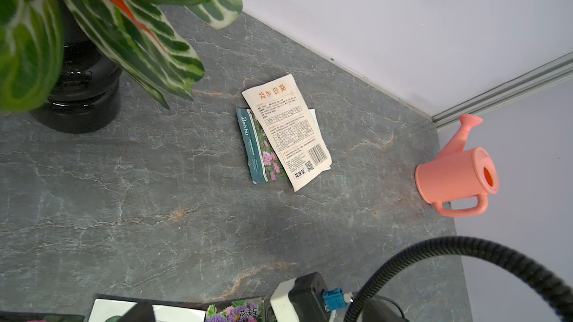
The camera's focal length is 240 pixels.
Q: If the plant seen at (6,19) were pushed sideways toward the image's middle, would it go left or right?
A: Right.
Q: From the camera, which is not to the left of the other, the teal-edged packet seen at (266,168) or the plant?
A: The teal-edged packet.
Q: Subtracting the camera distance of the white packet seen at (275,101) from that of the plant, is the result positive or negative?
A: Negative.
